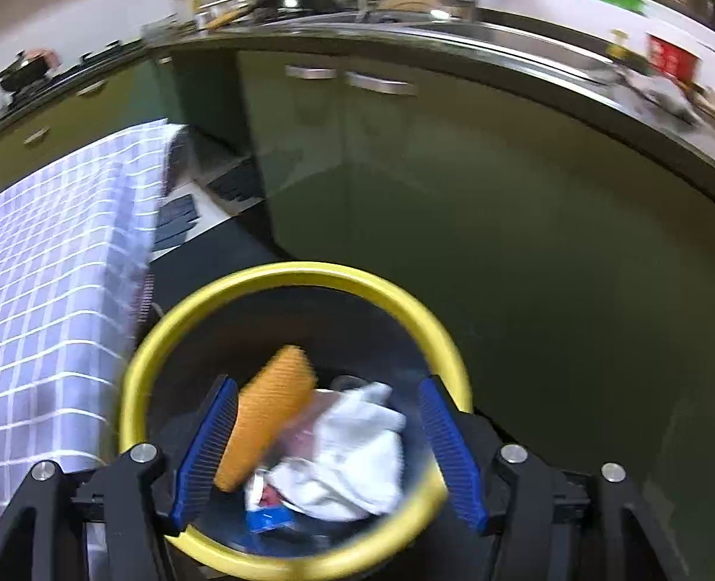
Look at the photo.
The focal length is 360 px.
Prompt: how far away is the spot at pixel (608, 141) from the camera in this shot
In centimeters, please.
Response: 29.7 cm

Prompt: how far away is the spot at pixel (471, 357) from the camera in this shot
In centimeters, please.
Response: 71.7 cm

Prompt: how far away is the spot at pixel (29, 177) from the camera in this shot
In centimeters, please.
Response: 35.4 cm

Prompt: how far away is the spot at pixel (543, 96) from the camera in this shot
In centimeters, please.
Response: 32.7 cm

